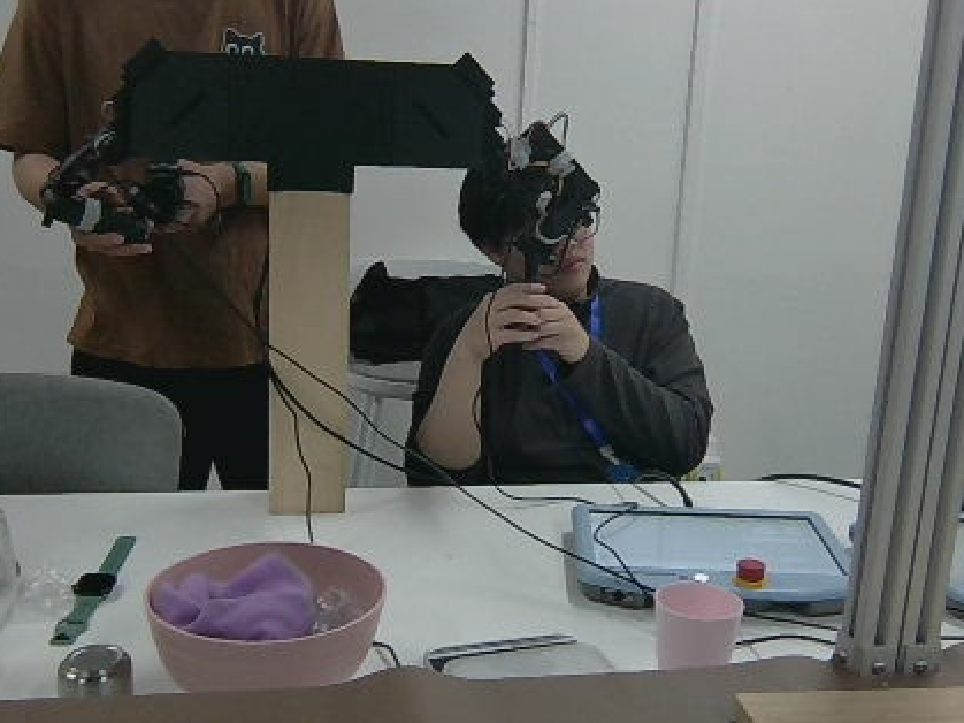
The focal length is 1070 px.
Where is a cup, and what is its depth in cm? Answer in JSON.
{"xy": [700, 615], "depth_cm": 93.5}
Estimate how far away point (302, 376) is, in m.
1.28
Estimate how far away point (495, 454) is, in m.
1.59
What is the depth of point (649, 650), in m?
1.00
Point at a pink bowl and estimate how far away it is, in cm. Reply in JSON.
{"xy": [325, 657], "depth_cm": 81.0}
